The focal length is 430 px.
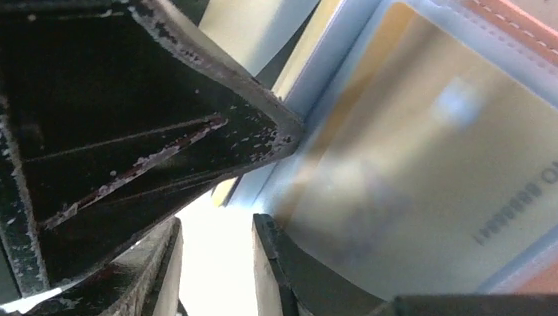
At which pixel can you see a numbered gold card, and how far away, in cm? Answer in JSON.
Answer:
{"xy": [446, 170], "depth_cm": 9.9}

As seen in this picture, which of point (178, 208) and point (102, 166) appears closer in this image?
point (102, 166)

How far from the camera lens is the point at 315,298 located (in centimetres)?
7.8

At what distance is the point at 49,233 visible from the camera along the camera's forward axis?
8.6 centimetres

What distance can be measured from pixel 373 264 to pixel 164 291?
55 mm

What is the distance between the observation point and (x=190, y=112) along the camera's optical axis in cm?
8.9

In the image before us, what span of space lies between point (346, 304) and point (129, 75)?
2.12 inches

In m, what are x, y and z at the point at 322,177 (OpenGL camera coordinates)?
(0.012, -0.006, -0.127)

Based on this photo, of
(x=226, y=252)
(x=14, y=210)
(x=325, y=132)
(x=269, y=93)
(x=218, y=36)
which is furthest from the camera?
(x=226, y=252)

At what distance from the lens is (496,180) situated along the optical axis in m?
0.091

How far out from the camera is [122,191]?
0.097 meters

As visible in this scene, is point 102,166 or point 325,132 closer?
point 102,166

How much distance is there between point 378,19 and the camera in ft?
0.346

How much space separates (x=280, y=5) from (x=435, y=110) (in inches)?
2.09

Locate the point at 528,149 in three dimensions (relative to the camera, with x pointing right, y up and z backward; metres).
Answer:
(0.046, 0.002, -0.086)

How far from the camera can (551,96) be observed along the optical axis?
8.2cm

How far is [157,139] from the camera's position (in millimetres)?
88

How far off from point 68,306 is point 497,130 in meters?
0.086
